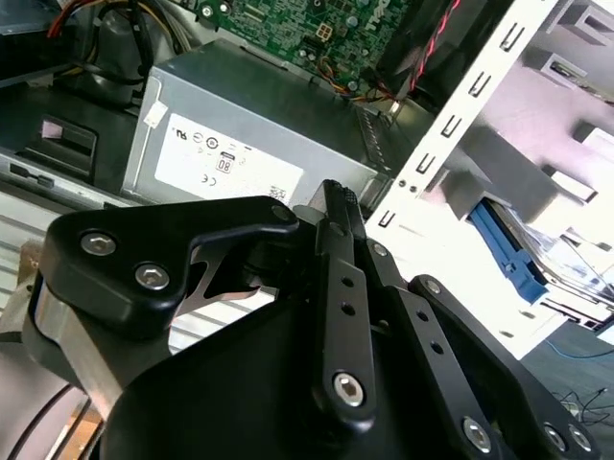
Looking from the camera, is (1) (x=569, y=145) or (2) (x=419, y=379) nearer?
(2) (x=419, y=379)

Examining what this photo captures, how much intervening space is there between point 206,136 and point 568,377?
2.173 metres

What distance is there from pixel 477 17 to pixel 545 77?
191 millimetres

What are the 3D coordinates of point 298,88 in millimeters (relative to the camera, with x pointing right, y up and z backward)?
(-6, 109, -295)

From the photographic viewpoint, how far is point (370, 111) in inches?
13.32

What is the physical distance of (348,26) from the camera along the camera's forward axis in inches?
11.71

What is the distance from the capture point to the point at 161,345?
0.074 m

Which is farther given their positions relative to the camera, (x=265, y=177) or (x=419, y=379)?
(x=265, y=177)

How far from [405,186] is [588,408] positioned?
7.778ft

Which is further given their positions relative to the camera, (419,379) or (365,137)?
(365,137)

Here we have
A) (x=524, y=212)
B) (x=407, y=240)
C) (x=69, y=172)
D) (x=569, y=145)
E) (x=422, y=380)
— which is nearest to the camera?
(x=422, y=380)

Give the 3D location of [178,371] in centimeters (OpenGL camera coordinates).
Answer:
(-2.1, -2.4, -6.3)

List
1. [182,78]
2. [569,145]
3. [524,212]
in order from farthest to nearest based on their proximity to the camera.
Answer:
1. [569,145]
2. [524,212]
3. [182,78]

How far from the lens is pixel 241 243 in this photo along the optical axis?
10.3 centimetres

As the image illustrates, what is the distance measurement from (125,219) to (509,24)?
17.1cm

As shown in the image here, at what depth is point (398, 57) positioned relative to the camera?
0.797 ft

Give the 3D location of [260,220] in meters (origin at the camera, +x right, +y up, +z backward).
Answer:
(-0.013, 0.002, -0.106)

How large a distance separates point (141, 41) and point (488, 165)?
309 millimetres

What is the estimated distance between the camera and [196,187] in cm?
22.4

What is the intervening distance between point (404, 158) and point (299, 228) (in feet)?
0.347

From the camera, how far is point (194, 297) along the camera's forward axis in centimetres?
9.6

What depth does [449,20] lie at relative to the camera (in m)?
0.172

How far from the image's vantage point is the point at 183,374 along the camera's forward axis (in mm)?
62
